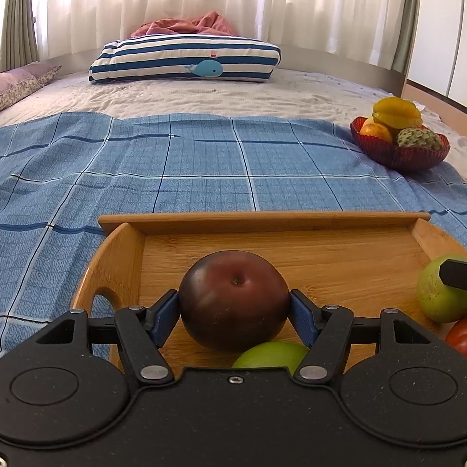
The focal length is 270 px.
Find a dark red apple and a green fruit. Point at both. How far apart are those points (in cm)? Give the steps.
Dark red apple: pixel (233, 299), depth ≈ 12.5 cm
Green fruit: pixel (271, 353), depth ≈ 11.1 cm
Offset across the image ≈ 2.8 cm
Depth offset = 12.5 - 11.1 = 1.4 cm
Distance = sqrt(offset across the image^2 + depth offset^2) = sqrt(2.8^2 + 1.4^2) = 3.1 cm
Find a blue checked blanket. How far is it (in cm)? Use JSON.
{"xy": [172, 174], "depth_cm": 32.9}
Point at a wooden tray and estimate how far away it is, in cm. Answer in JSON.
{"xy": [266, 219], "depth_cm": 24.4}
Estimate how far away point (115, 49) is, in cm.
78.9
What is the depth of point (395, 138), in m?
0.431
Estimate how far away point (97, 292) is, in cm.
15.8
